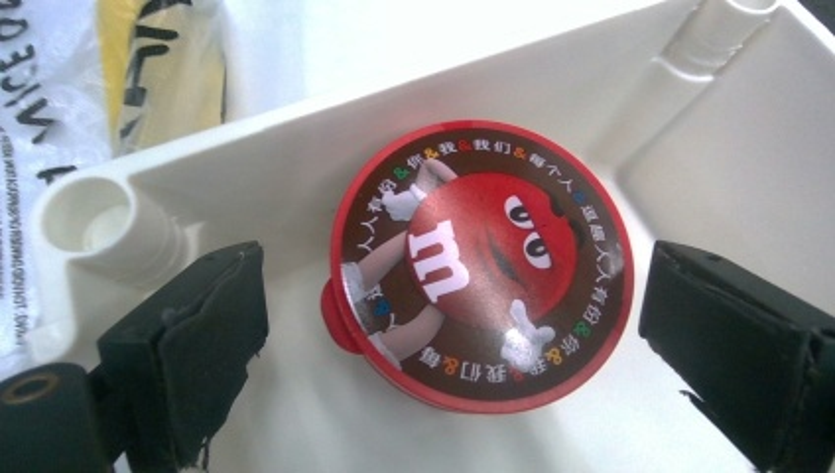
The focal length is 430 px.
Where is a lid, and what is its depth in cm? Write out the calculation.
Pixel: (477, 294)
Opposite edges: (331, 243), (630, 291)
Apparent span = sqrt((630 - 331)^2 + (291 - 243)^2) = 303 px
Physical span: about 6.2 cm
Depth = focal length * physical span / apparent span = 430 * 6.2 / 303 = 8.8 cm
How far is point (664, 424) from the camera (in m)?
0.150
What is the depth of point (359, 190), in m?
0.092
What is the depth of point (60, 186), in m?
0.082
